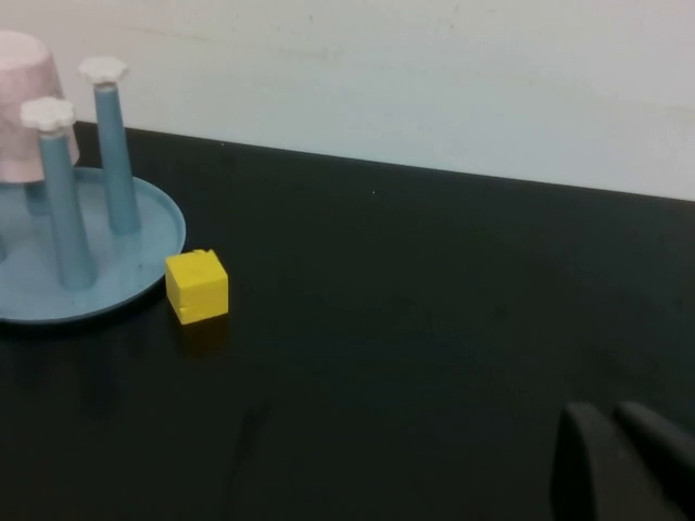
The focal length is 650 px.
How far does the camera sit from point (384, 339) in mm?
351

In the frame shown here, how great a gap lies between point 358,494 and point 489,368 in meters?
0.105

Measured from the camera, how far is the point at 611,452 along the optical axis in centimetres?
9.4

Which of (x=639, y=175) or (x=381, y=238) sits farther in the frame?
(x=639, y=175)

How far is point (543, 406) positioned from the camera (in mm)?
326

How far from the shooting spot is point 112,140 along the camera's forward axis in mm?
357

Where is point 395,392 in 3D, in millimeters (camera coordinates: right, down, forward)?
(28, 61, 323)

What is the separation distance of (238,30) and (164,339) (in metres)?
0.229

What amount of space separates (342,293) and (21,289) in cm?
17.0

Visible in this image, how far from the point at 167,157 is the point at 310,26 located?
13.4 centimetres

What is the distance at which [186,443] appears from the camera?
0.943ft

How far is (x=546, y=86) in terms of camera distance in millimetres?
455

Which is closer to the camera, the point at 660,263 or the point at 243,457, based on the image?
the point at 243,457

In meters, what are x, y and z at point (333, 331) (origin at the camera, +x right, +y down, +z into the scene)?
(-0.003, 0.034, 0.351)

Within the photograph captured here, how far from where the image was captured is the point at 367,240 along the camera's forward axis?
0.418 metres

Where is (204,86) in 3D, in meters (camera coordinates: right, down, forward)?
(-0.096, -0.131, 0.473)

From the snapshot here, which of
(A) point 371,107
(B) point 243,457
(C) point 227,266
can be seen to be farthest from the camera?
(A) point 371,107

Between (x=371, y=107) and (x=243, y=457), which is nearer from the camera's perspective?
(x=243, y=457)

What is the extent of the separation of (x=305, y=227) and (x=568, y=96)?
0.207 m

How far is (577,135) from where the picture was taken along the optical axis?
0.476 m

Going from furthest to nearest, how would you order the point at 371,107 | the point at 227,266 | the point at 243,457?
the point at 371,107 > the point at 227,266 > the point at 243,457

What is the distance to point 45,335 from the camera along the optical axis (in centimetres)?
32.6

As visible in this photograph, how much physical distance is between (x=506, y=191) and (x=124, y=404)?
12.18 inches
